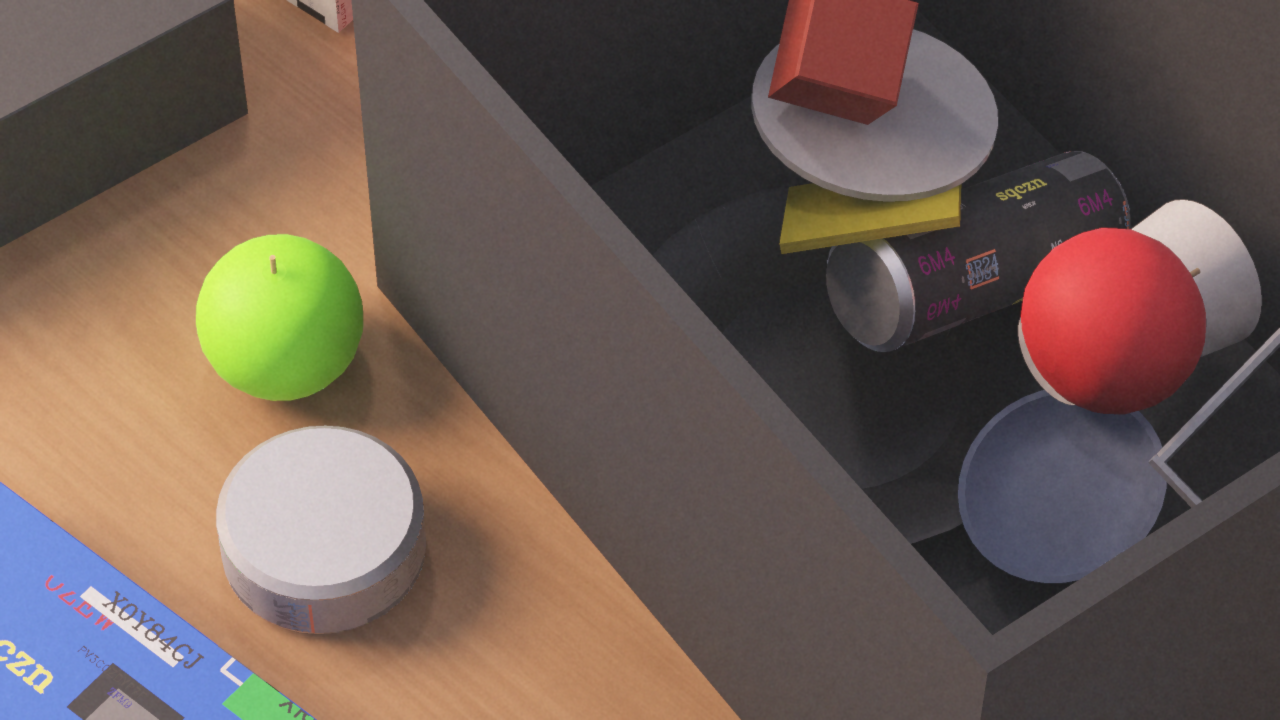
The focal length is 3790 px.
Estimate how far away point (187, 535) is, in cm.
158.8
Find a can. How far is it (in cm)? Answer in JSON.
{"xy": [321, 529], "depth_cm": 154.8}
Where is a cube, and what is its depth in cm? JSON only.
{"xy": [843, 56], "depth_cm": 153.9}
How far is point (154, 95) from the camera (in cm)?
166.6
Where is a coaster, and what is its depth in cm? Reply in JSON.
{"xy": [898, 142], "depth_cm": 157.8}
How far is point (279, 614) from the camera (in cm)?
154.9
